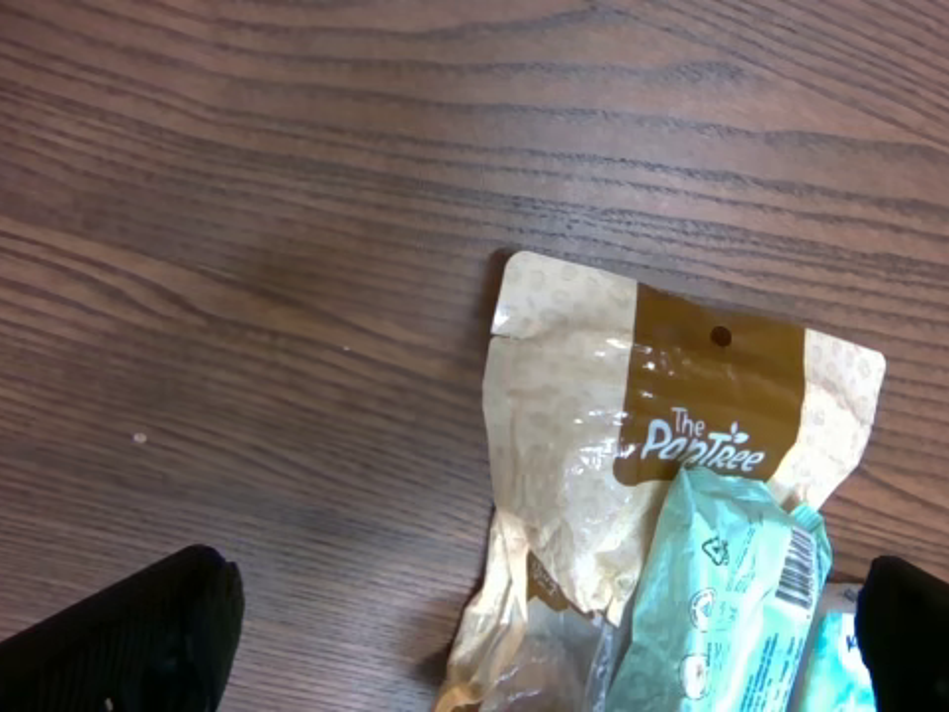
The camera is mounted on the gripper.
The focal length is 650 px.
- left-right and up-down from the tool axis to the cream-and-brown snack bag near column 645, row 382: 1.3 inches right; 0.9 inches down
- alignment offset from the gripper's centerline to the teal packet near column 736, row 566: 2.4 inches right; 3.0 inches down
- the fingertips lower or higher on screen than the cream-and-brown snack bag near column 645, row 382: lower
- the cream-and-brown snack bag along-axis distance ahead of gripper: 4.2 inches
